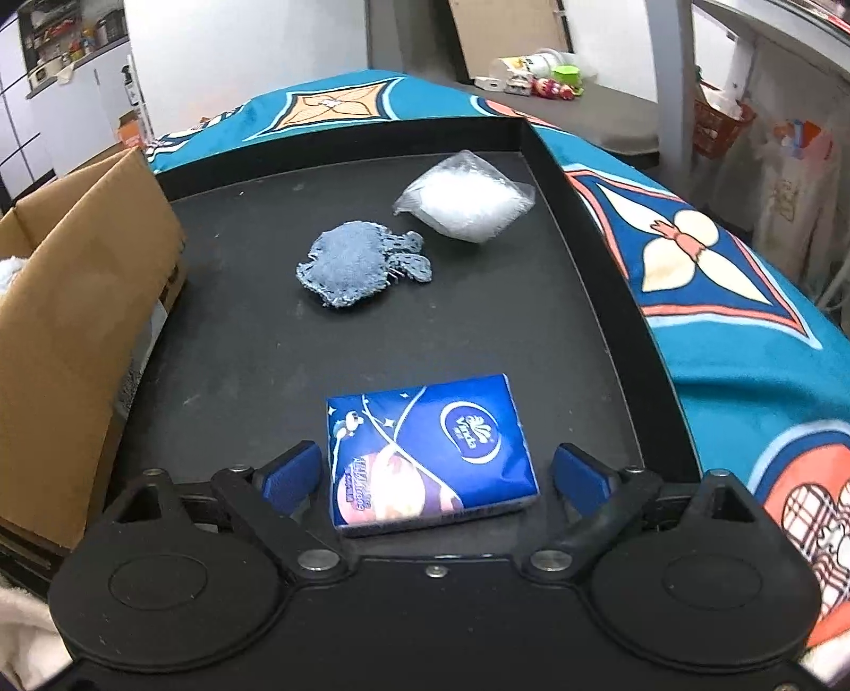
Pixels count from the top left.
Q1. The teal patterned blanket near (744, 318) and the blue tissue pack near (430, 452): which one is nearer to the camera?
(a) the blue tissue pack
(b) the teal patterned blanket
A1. a

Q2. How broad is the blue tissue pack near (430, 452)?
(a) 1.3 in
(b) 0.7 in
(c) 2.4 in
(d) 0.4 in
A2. c

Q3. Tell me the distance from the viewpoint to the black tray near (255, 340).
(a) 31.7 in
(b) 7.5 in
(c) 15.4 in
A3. b

